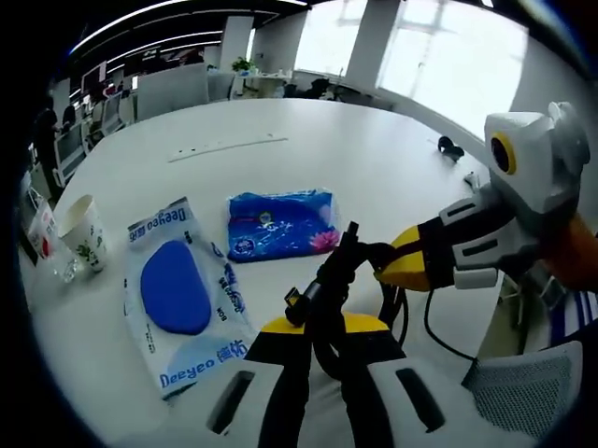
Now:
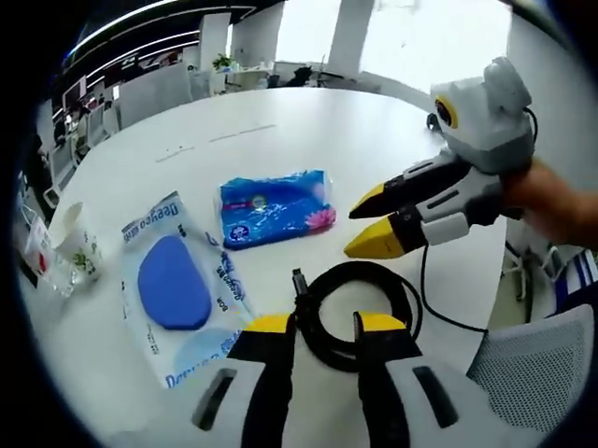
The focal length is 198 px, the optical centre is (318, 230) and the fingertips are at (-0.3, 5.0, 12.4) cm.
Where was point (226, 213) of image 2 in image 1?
[233, 226]
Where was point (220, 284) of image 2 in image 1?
[221, 294]
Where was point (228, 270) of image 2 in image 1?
[230, 281]
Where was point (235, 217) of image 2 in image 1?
[242, 230]
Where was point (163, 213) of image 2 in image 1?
[171, 217]
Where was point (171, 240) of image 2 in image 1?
[177, 245]
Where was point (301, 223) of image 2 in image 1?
[305, 243]
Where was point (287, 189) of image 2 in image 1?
[294, 208]
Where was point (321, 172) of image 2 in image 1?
[330, 194]
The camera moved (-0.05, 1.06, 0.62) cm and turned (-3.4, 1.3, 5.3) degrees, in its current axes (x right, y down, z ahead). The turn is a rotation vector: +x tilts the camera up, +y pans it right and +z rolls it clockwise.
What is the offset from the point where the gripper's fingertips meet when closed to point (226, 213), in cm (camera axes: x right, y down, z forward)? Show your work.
Match in image 1: (233, 226)
Lens distortion: small
Corrected for the turn = (233, 226) rotated by (3.4, -1.3, -5.3) degrees = (227, 222)
Disparity in y = 222 - 213 = 9 px, too small to triangulate
Depth ≈ 20.5 cm
Right of the camera ≈ -10.3 cm
Down from the camera ≈ -1.8 cm
Offset = (right, down, depth) - fingertips = (-10.3, -1.8, 20.5) - (-0.3, 5.0, 12.4) = (-10.0, -6.8, 8.1) cm
Between the fingers? no
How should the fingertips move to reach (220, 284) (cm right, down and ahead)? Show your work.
Match in image 1: (221, 294)
Lens distortion: too large to triangulate
Depth ≈ 16.1 cm
Right of the camera ≈ -9.0 cm
Down from the camera ≈ 5.0 cm
Offset = (right, down, depth) - fingertips = (-9.0, 5.0, 16.1) - (-0.3, 5.0, 12.4) = (-8.7, 0.0, 3.7) cm
Between the fingers? no
